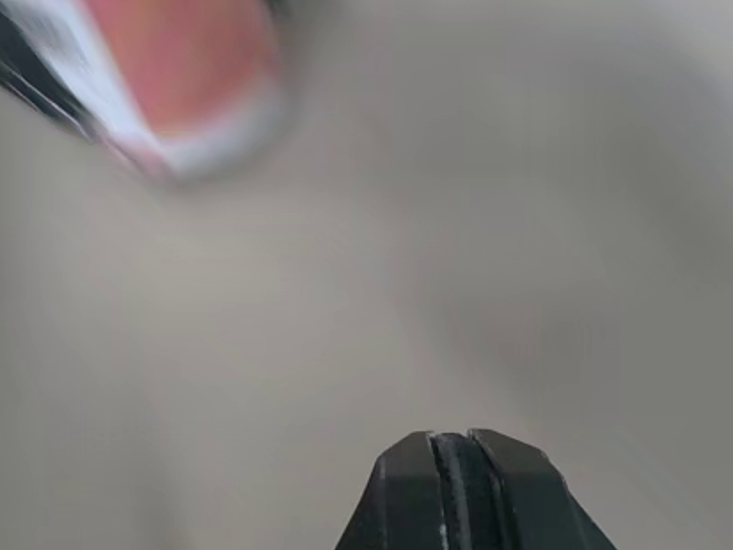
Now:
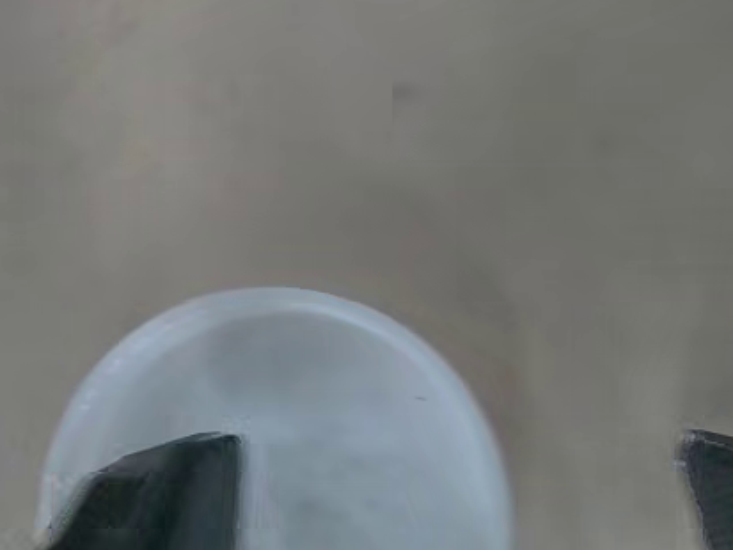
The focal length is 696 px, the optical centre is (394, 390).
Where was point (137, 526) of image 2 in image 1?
on the gripper
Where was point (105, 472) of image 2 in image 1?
on the gripper
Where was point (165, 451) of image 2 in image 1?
on the gripper
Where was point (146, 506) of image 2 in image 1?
on the gripper
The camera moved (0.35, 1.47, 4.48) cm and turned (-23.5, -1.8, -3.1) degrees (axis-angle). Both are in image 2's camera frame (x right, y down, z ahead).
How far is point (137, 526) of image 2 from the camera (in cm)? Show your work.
Same point in image 1: it moves with the camera, so can't triangulate
Depth ~ 6.7 cm
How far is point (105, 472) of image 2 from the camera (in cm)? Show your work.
Same point in image 1: it moves with the camera, so can't triangulate
Depth ~ 7.6 cm
